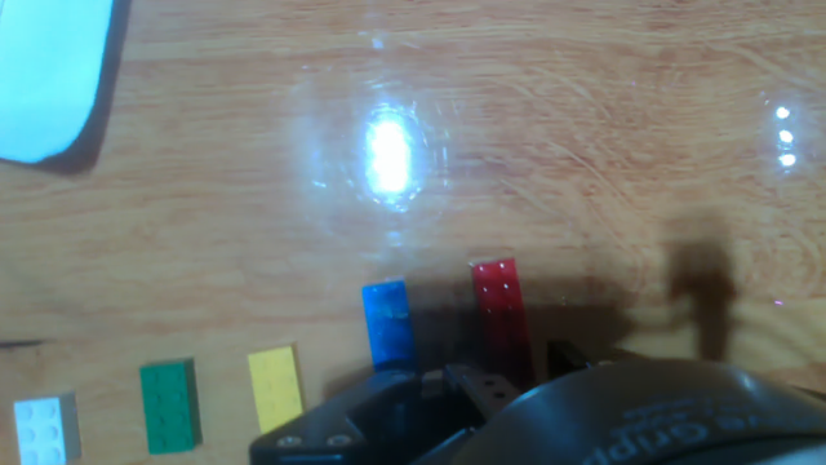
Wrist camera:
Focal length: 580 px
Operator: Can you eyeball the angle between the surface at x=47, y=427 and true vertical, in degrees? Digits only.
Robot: 89
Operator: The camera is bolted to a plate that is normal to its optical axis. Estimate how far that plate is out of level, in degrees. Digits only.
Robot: 1
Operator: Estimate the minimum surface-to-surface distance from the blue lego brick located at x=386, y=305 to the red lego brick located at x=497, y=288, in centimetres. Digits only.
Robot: 2.6
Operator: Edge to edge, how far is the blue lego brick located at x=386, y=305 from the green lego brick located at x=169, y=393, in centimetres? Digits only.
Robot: 6.5
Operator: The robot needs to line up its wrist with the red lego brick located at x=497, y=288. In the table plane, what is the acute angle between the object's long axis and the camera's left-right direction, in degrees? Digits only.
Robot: 79
